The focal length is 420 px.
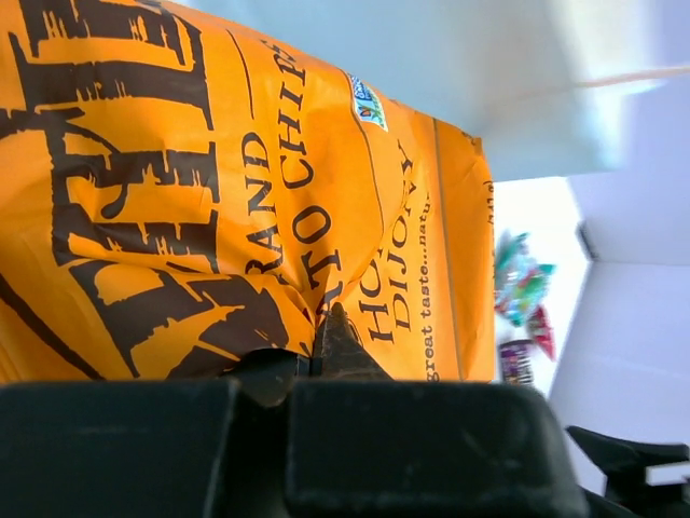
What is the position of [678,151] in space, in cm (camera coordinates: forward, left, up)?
(67.8, -55.4, 18.1)

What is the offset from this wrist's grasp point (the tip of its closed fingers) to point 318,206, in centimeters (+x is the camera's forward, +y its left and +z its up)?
(-0.4, 0.1, 3.6)

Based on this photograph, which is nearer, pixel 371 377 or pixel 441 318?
pixel 371 377

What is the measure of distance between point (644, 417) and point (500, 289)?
0.420 meters

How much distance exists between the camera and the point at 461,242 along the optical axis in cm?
20.5

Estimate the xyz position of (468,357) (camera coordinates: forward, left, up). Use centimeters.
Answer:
(19.3, -6.0, -4.3)

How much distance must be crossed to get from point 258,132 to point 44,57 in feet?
0.186

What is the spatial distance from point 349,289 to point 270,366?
0.215ft

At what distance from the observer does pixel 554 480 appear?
0.029 meters

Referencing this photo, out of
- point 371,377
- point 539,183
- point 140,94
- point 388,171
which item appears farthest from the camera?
point 539,183

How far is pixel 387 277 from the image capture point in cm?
16.8

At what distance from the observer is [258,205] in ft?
0.417

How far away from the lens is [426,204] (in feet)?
0.647

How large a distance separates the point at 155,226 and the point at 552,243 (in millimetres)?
849

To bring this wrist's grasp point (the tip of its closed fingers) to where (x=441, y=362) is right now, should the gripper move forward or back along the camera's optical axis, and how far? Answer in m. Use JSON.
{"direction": "forward", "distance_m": 0.033}

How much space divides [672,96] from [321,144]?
0.706 m

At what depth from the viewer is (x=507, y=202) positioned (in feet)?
2.278

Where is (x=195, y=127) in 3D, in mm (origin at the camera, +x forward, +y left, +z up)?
(116, 39, 37)

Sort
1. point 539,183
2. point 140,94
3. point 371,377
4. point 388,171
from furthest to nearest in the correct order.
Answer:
point 539,183 → point 388,171 → point 140,94 → point 371,377

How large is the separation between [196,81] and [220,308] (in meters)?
0.065

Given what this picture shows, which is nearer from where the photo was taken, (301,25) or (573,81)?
(573,81)

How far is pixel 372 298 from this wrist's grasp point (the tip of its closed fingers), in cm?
2.2

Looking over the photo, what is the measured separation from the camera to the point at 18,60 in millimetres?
100

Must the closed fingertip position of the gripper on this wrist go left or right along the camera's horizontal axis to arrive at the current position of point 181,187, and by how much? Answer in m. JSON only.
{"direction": "left", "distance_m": 0.035}

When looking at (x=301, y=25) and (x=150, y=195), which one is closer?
(x=150, y=195)

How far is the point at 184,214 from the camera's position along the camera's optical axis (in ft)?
0.368

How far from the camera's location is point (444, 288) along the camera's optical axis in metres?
0.195
